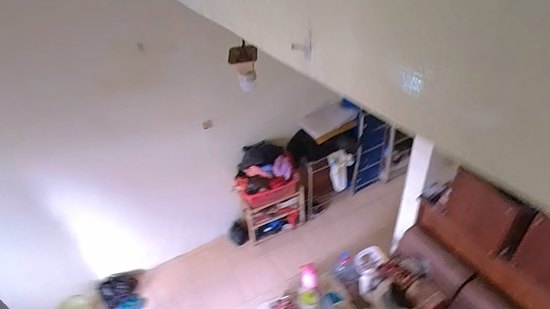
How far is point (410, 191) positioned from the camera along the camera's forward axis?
2.341 m

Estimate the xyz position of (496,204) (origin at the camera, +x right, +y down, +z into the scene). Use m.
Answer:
(1.224, 0.277, 1.724)

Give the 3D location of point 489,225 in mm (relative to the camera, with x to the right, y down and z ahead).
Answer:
(1237, 409, 1800)

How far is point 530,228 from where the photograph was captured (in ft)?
5.383

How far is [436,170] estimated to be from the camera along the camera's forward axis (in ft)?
6.980

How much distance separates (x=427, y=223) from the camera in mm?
2234

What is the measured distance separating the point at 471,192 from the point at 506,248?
342 millimetres

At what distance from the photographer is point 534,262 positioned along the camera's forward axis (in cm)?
166.2

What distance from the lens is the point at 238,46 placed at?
2.900 ft

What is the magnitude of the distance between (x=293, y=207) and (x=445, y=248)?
1.281 m

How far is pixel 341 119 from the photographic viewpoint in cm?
283.4

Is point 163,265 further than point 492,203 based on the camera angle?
Yes

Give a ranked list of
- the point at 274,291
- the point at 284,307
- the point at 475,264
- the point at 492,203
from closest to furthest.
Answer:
the point at 492,203 < the point at 475,264 < the point at 284,307 < the point at 274,291

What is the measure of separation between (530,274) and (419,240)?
67.7 cm

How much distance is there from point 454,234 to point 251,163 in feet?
5.172

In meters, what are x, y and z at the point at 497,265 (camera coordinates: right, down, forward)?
(1.291, 0.646, 1.809)

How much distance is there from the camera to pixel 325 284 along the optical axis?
7.840 ft

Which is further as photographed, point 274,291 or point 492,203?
point 274,291

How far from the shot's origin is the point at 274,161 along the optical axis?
8.635 ft

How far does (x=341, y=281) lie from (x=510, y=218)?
1219mm

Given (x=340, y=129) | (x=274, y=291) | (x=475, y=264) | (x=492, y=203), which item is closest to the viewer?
(x=492, y=203)

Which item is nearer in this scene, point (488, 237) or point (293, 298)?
point (488, 237)

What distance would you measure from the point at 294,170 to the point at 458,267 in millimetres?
1410
